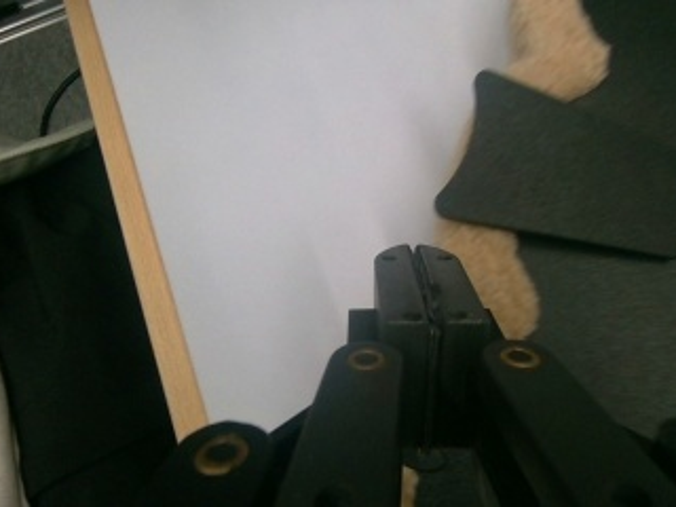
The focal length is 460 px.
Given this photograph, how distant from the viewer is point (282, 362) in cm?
16.3

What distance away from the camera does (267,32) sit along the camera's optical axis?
0.646 ft

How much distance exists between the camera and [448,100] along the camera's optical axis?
17.7 centimetres

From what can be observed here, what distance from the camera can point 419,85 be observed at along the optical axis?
18.1cm

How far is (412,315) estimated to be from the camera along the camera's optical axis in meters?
0.080

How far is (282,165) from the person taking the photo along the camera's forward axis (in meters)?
0.181

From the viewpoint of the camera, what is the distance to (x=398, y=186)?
0.564ft

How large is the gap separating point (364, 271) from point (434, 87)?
7.9 centimetres

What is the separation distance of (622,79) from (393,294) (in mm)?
119

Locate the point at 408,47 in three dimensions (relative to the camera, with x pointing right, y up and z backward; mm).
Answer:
(29, 84, -186)

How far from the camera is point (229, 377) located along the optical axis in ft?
0.541

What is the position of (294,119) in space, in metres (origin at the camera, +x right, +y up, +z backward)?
(-0.017, 0.054, -0.185)

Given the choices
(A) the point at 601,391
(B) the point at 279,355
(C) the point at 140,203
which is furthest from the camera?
(C) the point at 140,203

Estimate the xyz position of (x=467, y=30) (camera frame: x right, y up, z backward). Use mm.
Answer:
(53, 91, -184)

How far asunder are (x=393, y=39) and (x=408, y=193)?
6.8cm

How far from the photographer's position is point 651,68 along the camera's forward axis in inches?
5.54

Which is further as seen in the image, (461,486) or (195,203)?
(195,203)

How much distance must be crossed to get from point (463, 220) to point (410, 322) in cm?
6.3

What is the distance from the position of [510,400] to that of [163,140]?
17.4 centimetres

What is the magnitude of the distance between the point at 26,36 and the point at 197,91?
1.133 meters

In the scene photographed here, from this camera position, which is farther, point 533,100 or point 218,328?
point 218,328

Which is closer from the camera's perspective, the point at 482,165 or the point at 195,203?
the point at 482,165

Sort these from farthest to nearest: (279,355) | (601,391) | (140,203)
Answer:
(140,203)
(279,355)
(601,391)
